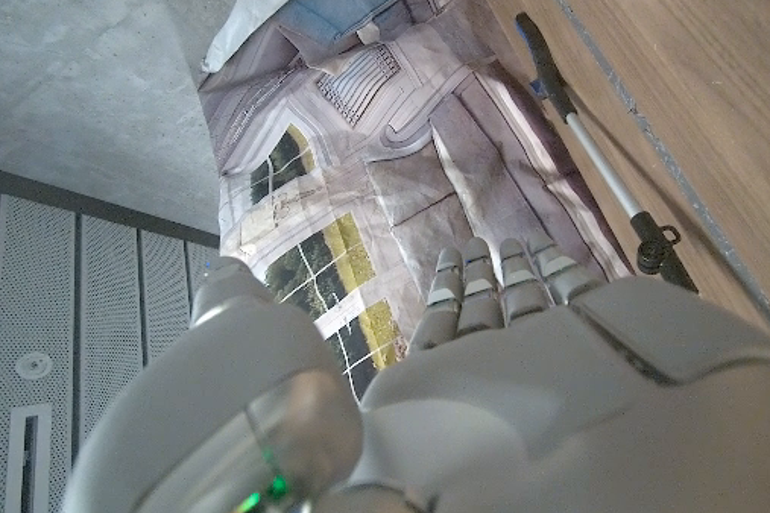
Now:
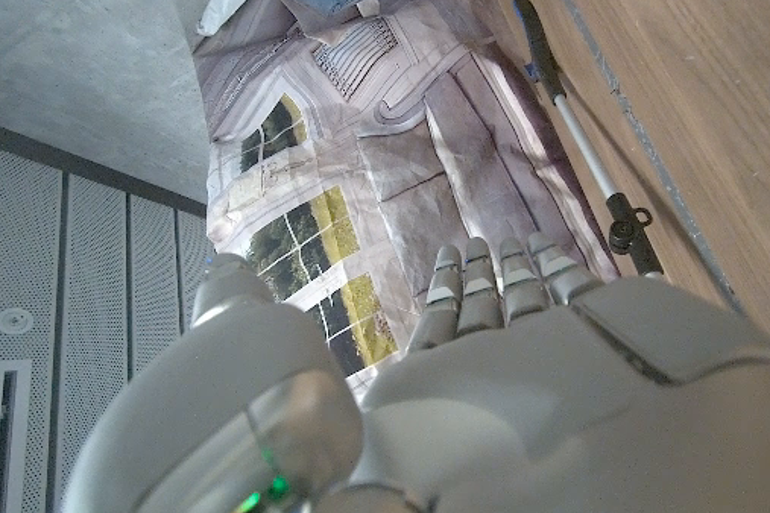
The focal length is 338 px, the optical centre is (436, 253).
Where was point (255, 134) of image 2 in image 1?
[264, 165]
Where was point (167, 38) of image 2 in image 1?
[173, 77]
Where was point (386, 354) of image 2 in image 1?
hidden
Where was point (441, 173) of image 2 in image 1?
[451, 194]
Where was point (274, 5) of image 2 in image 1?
[275, 38]
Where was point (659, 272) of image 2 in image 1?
[694, 292]
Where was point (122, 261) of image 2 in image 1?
[135, 297]
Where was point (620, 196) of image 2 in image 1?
[645, 215]
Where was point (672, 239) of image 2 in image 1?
[702, 256]
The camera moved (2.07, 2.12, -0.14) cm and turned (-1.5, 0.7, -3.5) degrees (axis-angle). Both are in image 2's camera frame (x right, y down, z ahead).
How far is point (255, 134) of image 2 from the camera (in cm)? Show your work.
In image 1: (264, 165)
Lens distortion: small, but non-square pixels can throw off triangulation
Estimated depth ≈ 90.5 cm
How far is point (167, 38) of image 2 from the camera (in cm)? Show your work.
In image 1: (173, 77)
Lens distortion: small, but non-square pixels can throw off triangulation
Estimated depth ≈ 99.8 cm
